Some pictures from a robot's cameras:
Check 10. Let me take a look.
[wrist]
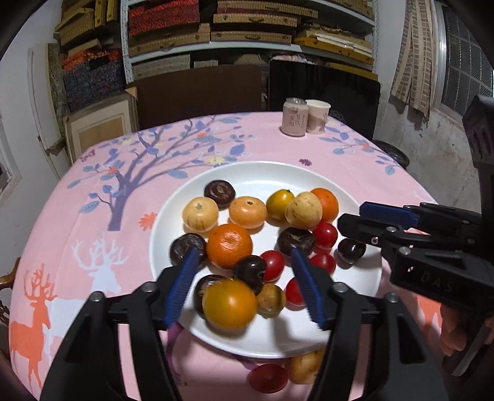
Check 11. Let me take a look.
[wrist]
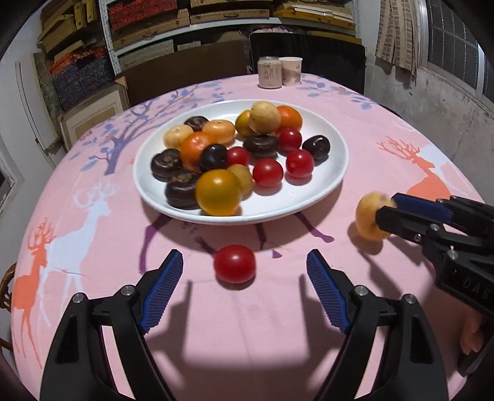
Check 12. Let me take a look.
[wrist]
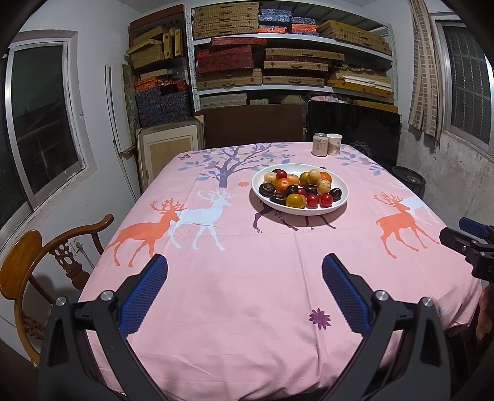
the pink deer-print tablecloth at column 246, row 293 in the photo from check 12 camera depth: 26.1 cm
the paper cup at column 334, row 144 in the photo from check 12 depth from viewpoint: 69.6 cm
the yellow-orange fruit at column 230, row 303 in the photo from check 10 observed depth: 11.5 cm
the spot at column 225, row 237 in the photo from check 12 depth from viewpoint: 36.9 cm
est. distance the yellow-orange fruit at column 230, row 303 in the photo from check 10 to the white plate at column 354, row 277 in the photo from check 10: 13.9 cm
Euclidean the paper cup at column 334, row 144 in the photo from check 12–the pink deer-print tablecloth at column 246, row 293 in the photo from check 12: 68.5 cm
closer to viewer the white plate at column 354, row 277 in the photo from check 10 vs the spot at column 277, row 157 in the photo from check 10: the white plate at column 354, row 277 in the photo from check 10
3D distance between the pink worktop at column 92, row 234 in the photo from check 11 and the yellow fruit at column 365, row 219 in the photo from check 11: 28.4 cm
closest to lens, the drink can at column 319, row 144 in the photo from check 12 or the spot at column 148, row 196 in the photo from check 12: the spot at column 148, row 196 in the photo from check 12
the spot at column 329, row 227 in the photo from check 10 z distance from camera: 19.0 cm
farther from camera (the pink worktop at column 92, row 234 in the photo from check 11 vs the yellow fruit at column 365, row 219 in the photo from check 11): the pink worktop
